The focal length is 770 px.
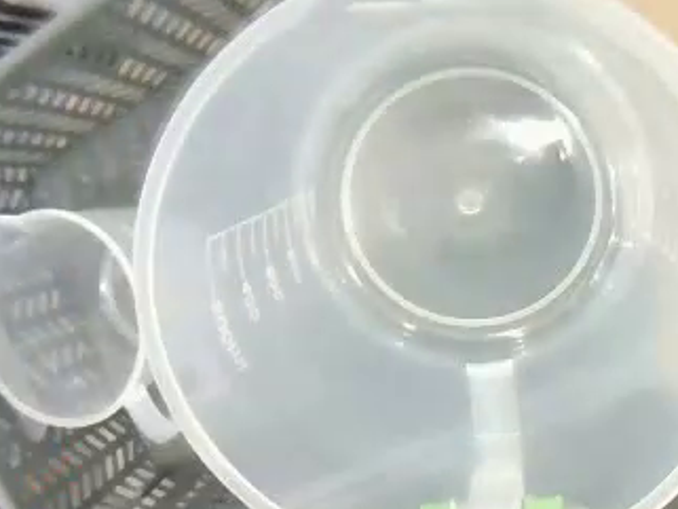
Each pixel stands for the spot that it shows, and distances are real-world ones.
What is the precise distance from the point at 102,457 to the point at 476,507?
319 mm

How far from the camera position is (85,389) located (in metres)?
0.342

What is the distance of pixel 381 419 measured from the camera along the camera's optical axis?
0.542 ft

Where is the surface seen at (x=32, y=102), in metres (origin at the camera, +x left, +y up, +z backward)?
(0.147, 0.075, -0.346)

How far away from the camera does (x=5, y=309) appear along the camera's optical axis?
343mm

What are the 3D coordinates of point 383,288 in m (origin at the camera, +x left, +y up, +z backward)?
(-0.012, -0.009, -0.200)

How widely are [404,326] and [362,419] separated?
1.72 inches

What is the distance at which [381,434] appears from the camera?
0.159 metres

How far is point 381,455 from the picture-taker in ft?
0.500

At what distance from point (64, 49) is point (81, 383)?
0.500ft

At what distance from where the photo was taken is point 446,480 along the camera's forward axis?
0.477ft

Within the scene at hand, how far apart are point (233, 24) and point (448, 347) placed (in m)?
0.239

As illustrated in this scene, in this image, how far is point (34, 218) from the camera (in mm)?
316

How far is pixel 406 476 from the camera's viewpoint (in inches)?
5.76
